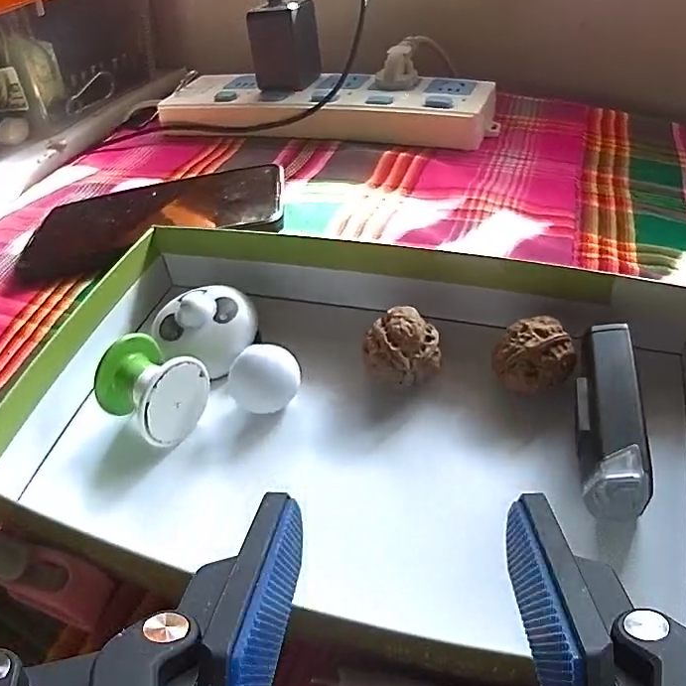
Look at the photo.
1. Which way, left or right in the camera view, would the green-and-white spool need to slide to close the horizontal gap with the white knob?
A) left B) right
B
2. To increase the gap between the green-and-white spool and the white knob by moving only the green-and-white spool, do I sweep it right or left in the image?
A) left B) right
A
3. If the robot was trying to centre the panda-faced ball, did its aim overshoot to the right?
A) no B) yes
B
